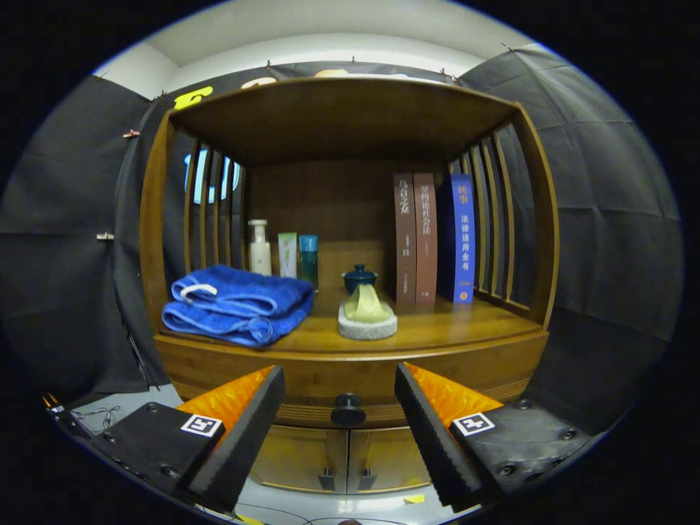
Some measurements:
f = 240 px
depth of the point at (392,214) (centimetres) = 56.8
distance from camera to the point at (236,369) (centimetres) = 23.0
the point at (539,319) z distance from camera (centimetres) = 24.5
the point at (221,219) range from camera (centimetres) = 46.0
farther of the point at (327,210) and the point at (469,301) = point at (327,210)
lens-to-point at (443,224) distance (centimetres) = 44.7
